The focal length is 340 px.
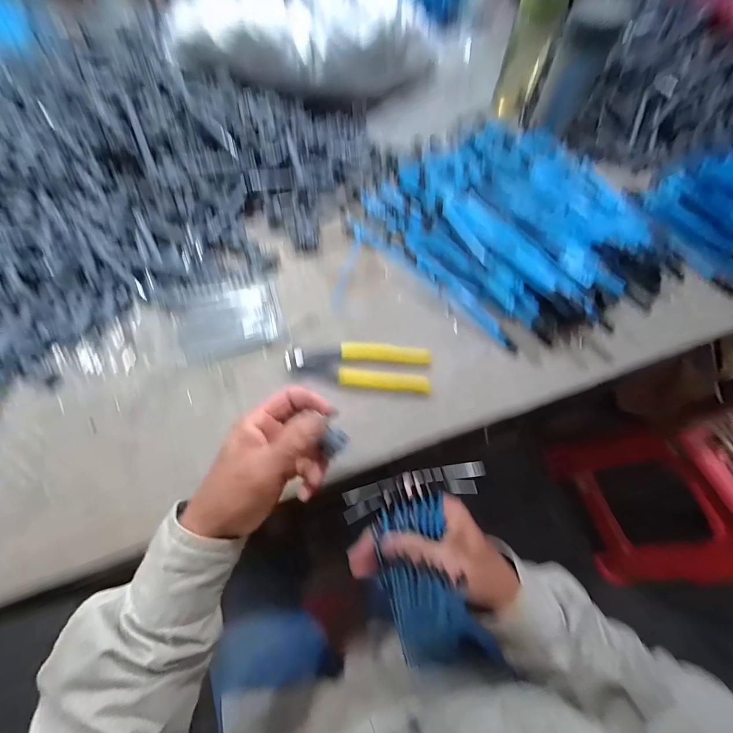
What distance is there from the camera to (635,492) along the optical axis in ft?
2.79

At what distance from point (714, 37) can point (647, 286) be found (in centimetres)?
47.9

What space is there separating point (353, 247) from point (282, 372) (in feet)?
0.70

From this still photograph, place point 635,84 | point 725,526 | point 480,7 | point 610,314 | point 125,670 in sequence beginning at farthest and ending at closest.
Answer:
point 480,7 > point 725,526 > point 635,84 > point 610,314 > point 125,670

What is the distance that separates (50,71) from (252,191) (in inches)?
11.29

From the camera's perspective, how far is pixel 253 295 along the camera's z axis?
1.457ft

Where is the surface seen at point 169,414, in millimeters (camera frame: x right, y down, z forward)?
(-222, 54, 377)

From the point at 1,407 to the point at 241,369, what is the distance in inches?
10.02

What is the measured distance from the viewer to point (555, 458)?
0.95 meters

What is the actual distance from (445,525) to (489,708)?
0.11 m

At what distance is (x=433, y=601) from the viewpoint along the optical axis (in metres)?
0.22

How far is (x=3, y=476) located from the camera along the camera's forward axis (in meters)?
0.34

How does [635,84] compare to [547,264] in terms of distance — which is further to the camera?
[635,84]

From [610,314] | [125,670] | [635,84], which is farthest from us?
[635,84]

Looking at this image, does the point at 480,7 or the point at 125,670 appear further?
the point at 480,7

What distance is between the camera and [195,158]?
0.47 meters

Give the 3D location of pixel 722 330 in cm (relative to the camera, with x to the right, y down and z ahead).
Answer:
(44.6, -4.5, 42.0)

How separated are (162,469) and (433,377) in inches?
12.31

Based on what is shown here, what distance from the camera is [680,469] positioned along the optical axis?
651 millimetres

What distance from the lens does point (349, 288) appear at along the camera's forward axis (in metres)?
0.45

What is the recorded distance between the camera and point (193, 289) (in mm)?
442

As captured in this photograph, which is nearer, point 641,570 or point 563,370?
point 563,370

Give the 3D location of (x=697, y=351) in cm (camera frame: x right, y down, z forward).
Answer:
(81.2, -3.6, 82.2)
